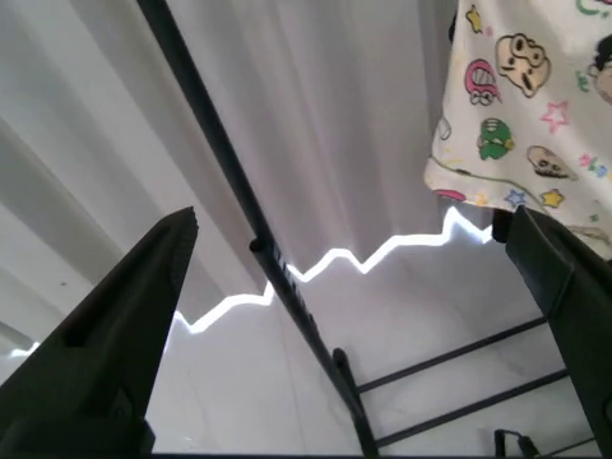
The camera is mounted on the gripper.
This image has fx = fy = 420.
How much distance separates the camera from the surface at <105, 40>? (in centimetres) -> 74.3 cm
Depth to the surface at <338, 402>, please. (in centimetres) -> 108.0 cm
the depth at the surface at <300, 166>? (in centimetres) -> 104.4 cm
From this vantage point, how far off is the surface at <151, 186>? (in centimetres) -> 98.2 cm
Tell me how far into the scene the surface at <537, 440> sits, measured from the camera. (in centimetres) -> 91.6 cm
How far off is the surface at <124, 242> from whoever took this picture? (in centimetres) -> 108.6 cm
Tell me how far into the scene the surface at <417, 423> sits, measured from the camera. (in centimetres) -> 99.8 cm
